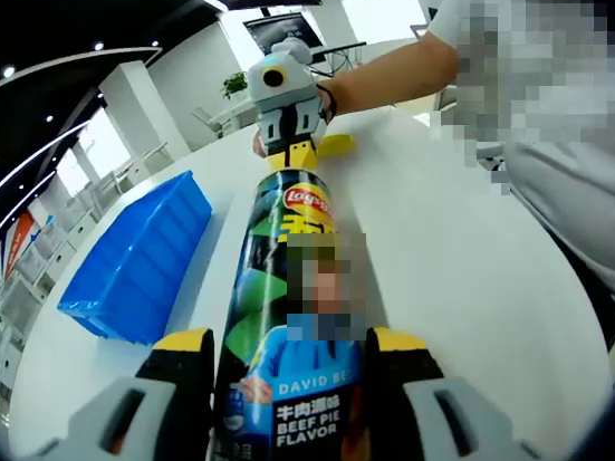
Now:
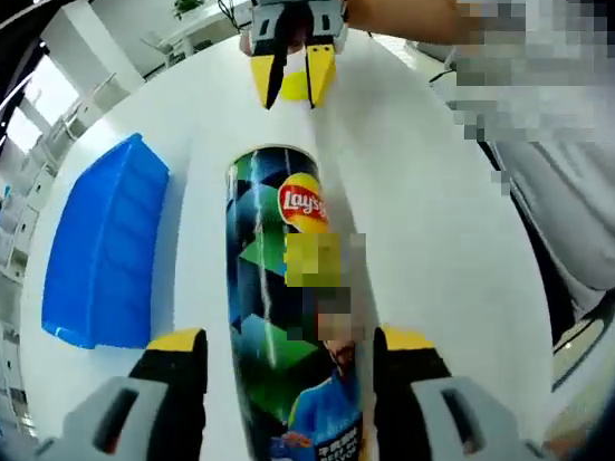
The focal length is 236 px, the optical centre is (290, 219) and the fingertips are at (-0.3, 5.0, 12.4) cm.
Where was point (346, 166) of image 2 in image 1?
[359, 197]
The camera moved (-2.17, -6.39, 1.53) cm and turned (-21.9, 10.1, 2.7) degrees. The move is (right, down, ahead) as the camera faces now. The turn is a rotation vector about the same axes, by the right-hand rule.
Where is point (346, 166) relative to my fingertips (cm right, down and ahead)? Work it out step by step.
In image 1: (359, 197)
Lens distortion: small
With the camera's turn undone = (359, 197) rotated by (21.9, -10.1, -2.7) degrees = (317, 98)
Parallax in y = 98 - 166 = -68 px
Pixels from centre = 98 - 219 = -121 px
Depth = (focal length * move down - pixels from centre * move ahead) / parallax = (236 * (-6.39) - (-121) * 1.53) / (-68) = (-1508.04 - (-185.13)) / (-68) = -1322.91 / (-68) = 19.5 cm
Right of the camera ≈ 4.8 cm
Down from the camera ≈ -4.5 cm
Offset = (right, down, depth) - fingertips = (4.8, -4.5, 19.5) - (-0.3, 5.0, 12.4) = (5.1, -9.5, 7.1) cm
Between the fingers? no
